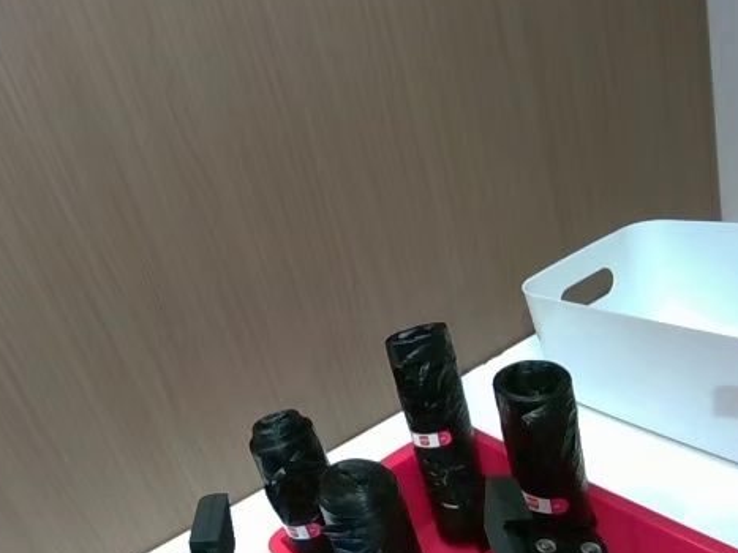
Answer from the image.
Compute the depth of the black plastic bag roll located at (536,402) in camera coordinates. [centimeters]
32.1 centimetres.
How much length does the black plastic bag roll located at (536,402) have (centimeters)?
9.0 centimetres.
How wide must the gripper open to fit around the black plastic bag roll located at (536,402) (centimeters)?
3.8 centimetres.
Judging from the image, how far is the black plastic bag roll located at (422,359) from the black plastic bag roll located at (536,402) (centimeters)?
11.0 centimetres.
